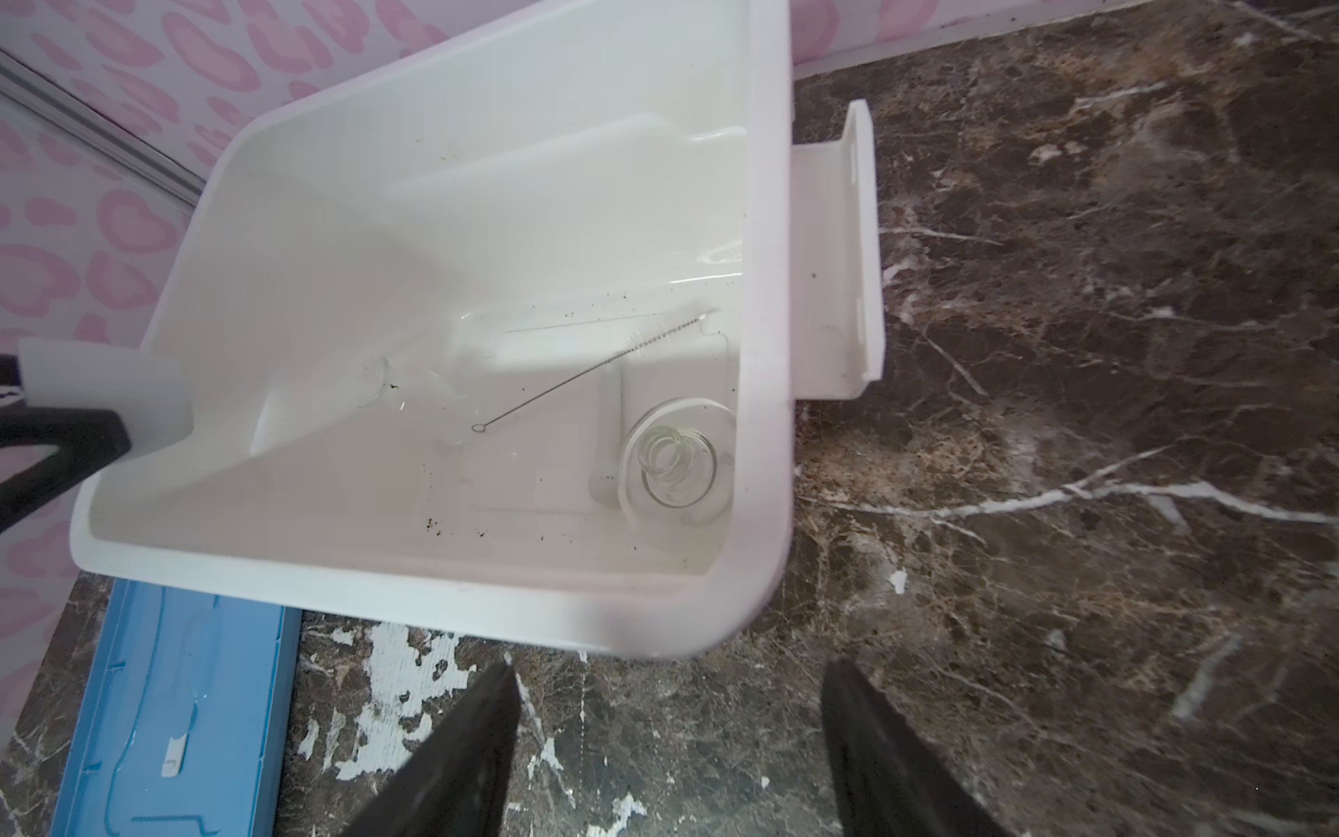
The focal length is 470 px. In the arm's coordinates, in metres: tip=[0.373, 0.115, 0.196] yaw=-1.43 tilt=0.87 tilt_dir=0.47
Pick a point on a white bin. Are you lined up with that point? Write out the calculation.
White bin: pixel (457, 222)
Going straight down, the gripper lands at: (781, 631)
Gap right in the image ≈ -0.181 m
Gap up in the image ≈ 0.241 m
Image right, in the arm's axes = (cos(yaw), sin(yaw)) = (cos(-1.43), sin(-1.43)) = (0.140, -0.990)
Image up, in the arm's axes = (-sin(yaw), cos(yaw)) = (0.990, 0.140)
Move = gap right × image right + gap up × image up = -0.181 × (0.140, -0.990) + 0.241 × (0.990, 0.140) = (0.213, 0.213) m
Goal = tip + move = (0.373, 0.115) + (0.213, 0.213) = (0.586, 0.328) m
Distance to move = √(0.213² + 0.213²) = 0.301 m
Lined up (within 0.02 m)? 0.301 ≥ 0.02, so no
